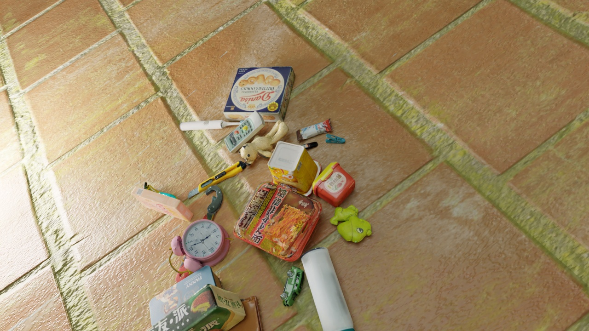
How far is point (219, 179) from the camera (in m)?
1.170
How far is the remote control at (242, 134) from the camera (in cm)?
120.7
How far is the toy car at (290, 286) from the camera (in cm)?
95.8
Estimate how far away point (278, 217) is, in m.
0.987
